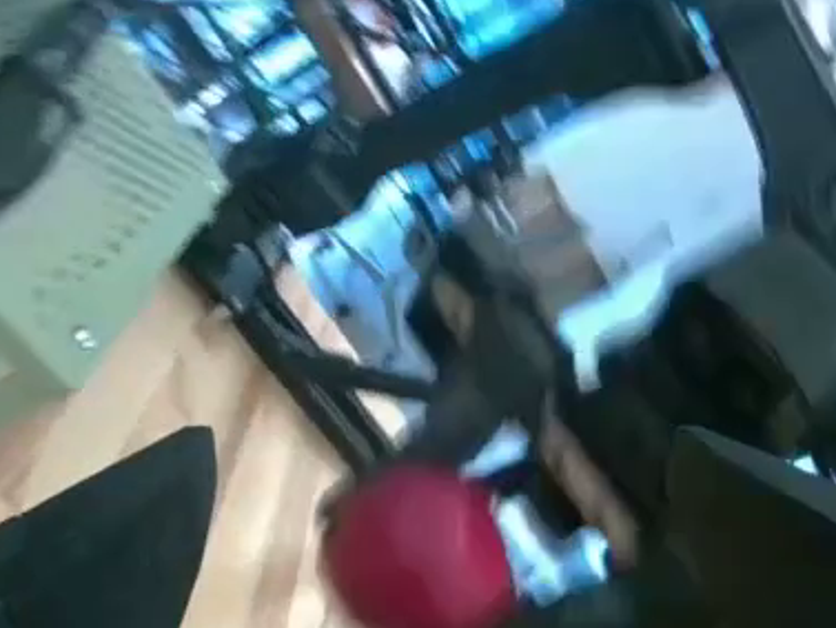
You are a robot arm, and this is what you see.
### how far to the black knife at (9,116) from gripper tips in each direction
5.8 inches left, 1.6 inches up and 6.7 inches forward

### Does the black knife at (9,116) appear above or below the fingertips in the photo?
above

